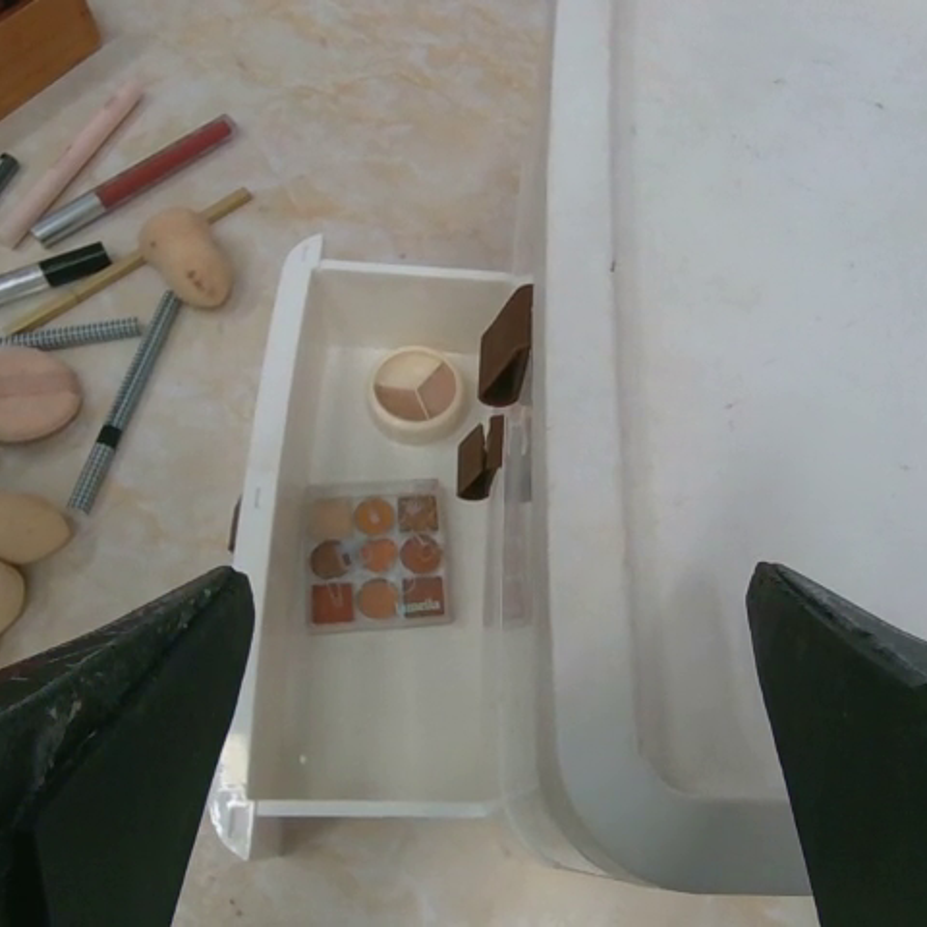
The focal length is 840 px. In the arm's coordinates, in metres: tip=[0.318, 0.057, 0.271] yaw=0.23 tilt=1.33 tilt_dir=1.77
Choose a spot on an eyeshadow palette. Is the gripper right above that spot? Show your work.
Eyeshadow palette: pixel (375, 532)
Spot straight below the gripper: (434, 764)
Error right in the picture ≈ -0.033 m
Error up in the picture ≈ 0.103 m
Picture right, in the arm's axes = (cos(yaw), sin(yaw)) = (cos(0.23), sin(0.23)) = (0.974, 0.228)
Picture up, in the arm's axes = (-sin(yaw), cos(yaw)) = (-0.228, 0.974)
Move = error right · picture right + error up · picture up = -0.033 · (0.974, 0.228) + 0.103 · (-0.228, 0.974) = (-0.056, 0.093) m
Target = tip + move = (0.318, 0.057) + (-0.056, 0.093) = (0.262, 0.150) m
Length of the move = √((-0.056)² + 0.093²) = 0.109 m
Lined up (within 0.02 m)? 0.109 ≥ 0.02, so no
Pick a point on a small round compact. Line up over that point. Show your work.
Small round compact: pixel (416, 387)
Spot straight below the gripper: (434, 764)
Error right in the picture ≈ -0.018 m
Error up in the picture ≈ 0.180 m
Picture right, in the arm's axes = (cos(yaw), sin(yaw)) = (cos(0.23), sin(0.23)) = (0.974, 0.228)
Picture up, in the arm's axes = (-sin(yaw), cos(yaw)) = (-0.228, 0.974)
Move = error right · picture right + error up · picture up = -0.018 · (0.974, 0.228) + 0.180 · (-0.228, 0.974) = (-0.059, 0.171) m
Target = tip + move = (0.318, 0.057) + (-0.059, 0.171) = (0.259, 0.228) m
Length of the move = √((-0.059)² + 0.171²) = 0.181 m
Lined up to begin with (within 0.02 m)? 0.181 ≥ 0.02, so no
